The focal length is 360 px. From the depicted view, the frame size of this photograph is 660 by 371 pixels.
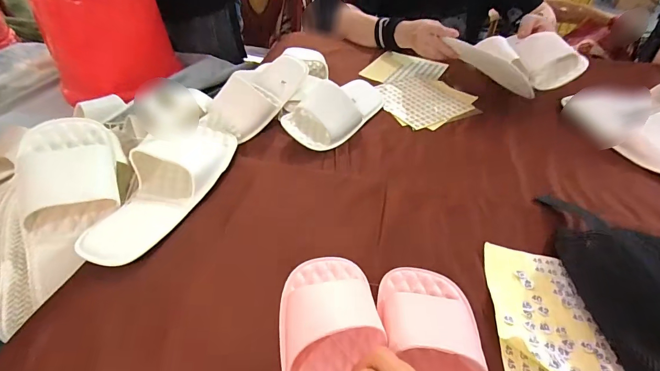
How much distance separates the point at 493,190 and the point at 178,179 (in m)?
0.46

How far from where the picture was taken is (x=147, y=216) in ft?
1.55

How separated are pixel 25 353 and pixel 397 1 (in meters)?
1.18

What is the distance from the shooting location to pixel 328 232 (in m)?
0.48

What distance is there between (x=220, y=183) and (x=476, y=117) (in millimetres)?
481

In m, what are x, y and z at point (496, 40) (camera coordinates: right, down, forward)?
(0.309, -0.270, 0.677)

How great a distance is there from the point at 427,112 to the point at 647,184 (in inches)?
13.96

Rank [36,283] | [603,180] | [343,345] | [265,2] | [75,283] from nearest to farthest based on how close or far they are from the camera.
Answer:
1. [343,345]
2. [75,283]
3. [36,283]
4. [603,180]
5. [265,2]

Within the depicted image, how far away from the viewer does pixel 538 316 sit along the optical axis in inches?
15.30

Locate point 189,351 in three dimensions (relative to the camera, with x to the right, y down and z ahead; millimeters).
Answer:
(-143, 170, 372)

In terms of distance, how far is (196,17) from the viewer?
39.36 inches

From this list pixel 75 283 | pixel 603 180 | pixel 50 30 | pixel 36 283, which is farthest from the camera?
pixel 50 30

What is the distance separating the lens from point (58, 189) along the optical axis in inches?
18.22

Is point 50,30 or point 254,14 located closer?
point 50,30

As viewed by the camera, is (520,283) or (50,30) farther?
(50,30)

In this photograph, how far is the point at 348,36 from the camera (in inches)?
38.87

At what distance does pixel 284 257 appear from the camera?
452 millimetres

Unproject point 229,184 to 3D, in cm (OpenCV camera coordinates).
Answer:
(-14.7, -0.2, 53.0)

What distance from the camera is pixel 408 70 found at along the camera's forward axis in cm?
83.8

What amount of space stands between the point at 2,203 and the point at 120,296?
0.27 m

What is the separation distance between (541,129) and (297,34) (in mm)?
702

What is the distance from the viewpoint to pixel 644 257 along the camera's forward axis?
38.2 cm

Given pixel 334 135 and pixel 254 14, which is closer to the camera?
pixel 334 135
